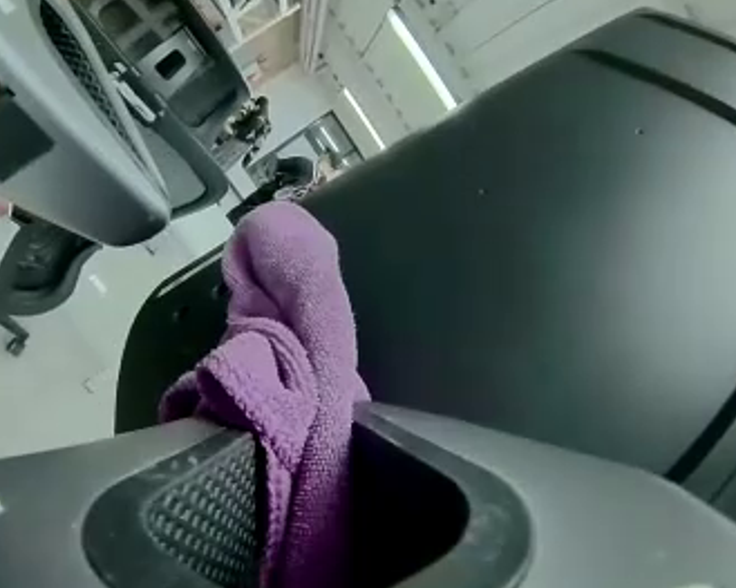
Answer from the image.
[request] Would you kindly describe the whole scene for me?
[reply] A purple, towel-like cloth is bunched up at the gripper in the foreground, with a large, smooth dark surface behind it. The view is tilted, and a bright indoor room with long ceiling lights, a pale floor and part of a dark wheeled chair can be seen in the background. Another piece of grey and black equipment with a textured pad is at the upper left.
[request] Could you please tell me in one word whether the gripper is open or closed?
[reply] Closed
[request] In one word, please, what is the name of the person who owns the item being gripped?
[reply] Unknown
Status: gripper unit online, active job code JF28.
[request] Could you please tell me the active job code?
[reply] The active job code is JF28.
[request] The purple cloth seen at x=296, y=325 — depth? I need it in meters.
[reply] about 0.106m
